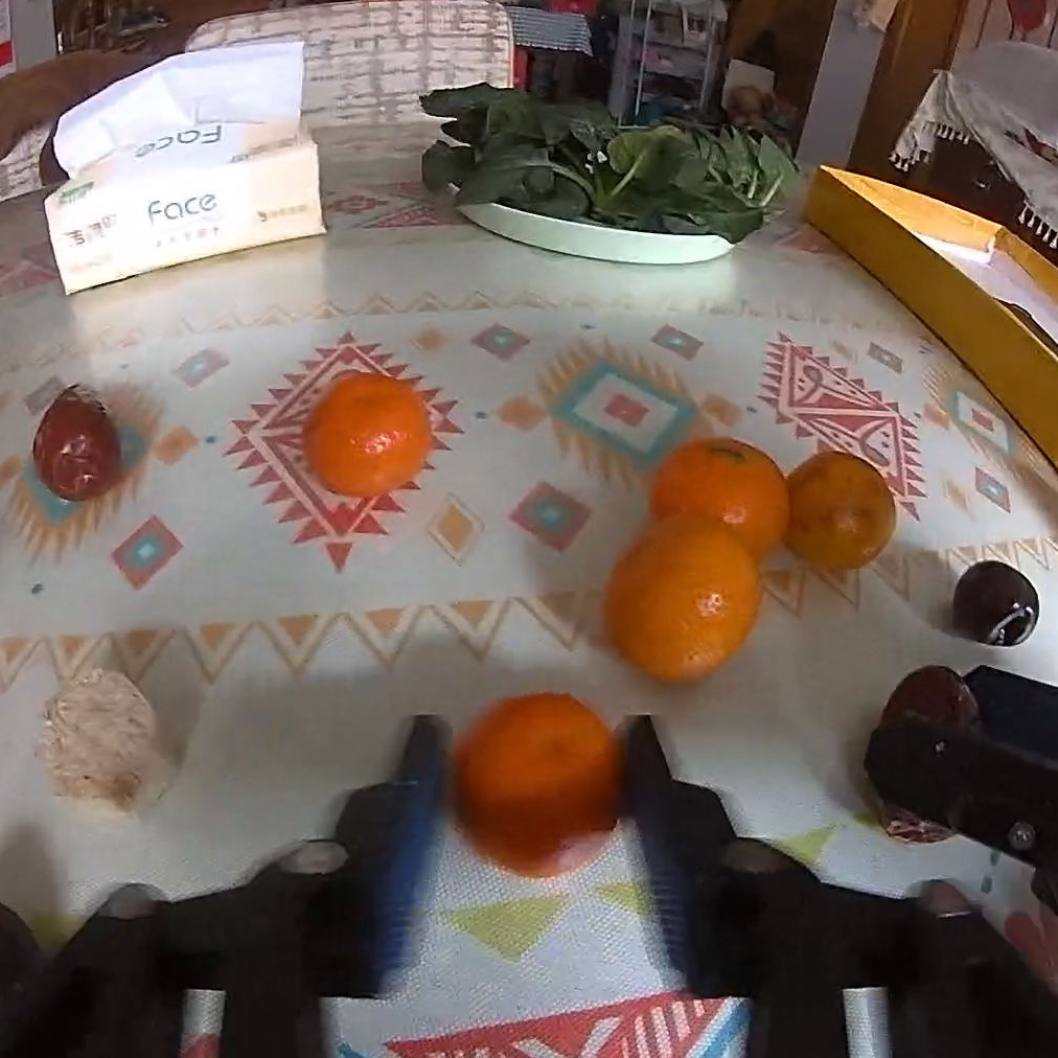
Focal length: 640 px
Measured from the small orange @ x=536, y=778, is the lone orange @ x=366, y=434 up or down in the camera frame?
up
Is the small orange @ x=536, y=778 thinner than 1.8 cm in width?
no
to bring the lone orange @ x=366, y=434 to the small orange @ x=536, y=778, closer to camera or farther from camera?
closer
Find the lone orange @ x=366, y=434 in the image. Is the small orange @ x=536, y=778 to the right or left of it?
right
